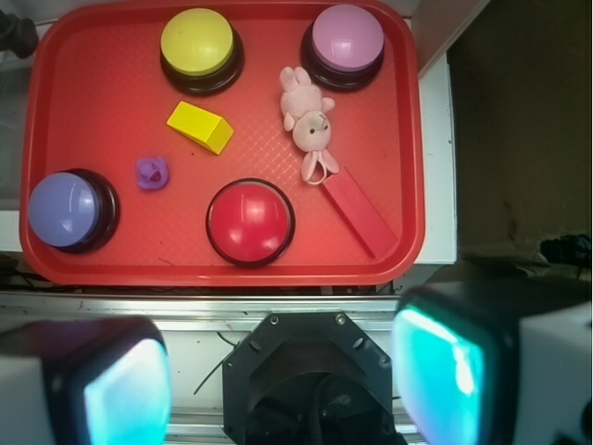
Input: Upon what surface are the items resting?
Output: The items are resting on a red tray with raised edges.
Input: Okay, the spot at <100, 44> versus the spot at <540, 194>: which one's closer to the camera?
Output: spot at <540, 194>
Input: Please compute the straight-line distance between the pink button at <345, 45> and the spot at <100, 44>. Use m.
Output: 0.256
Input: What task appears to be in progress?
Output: Possibly handling small objects with a gripper
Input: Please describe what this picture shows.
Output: The picture shows a view from above of four domed buttons, a pink rabbit toy, a yellow block, a red strip and a small purple object on a red tray, with a gripper at the lower edge.
Input: Is it more than 0.5 m from the camera to the plush at <308, 120>?
Output: no
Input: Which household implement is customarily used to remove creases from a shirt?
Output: A clothes iron
Input: i need the depth for the pink button at <345, 45>
Use m.
Output: 0.277
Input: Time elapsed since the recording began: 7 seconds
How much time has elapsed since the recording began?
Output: Seven seconds have elapsed since the recording began.
